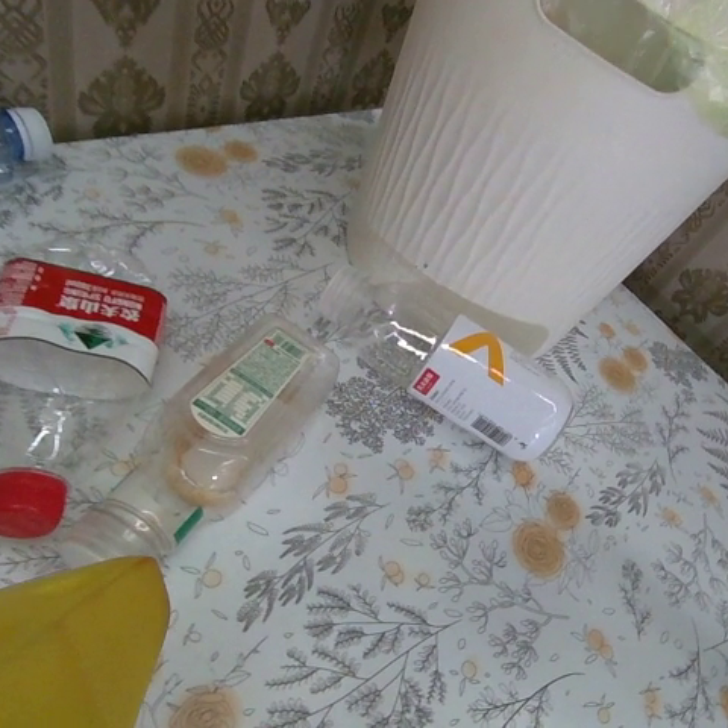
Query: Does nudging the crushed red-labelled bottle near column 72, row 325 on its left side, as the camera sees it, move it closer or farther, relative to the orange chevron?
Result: Closer.
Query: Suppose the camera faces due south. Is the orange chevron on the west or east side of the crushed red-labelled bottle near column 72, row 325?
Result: West.
